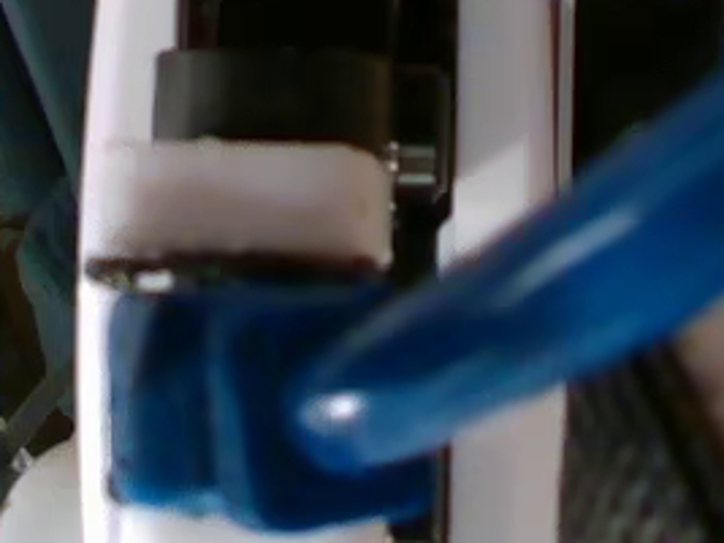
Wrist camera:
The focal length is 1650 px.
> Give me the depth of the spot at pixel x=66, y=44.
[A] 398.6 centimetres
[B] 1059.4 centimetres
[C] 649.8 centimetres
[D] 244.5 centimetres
D
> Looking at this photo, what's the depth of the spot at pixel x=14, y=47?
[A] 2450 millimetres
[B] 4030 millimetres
A
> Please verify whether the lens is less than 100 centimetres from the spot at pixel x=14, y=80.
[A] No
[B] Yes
A
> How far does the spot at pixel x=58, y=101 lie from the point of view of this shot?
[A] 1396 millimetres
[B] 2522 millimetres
B
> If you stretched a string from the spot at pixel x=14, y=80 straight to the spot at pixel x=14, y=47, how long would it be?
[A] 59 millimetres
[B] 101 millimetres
A
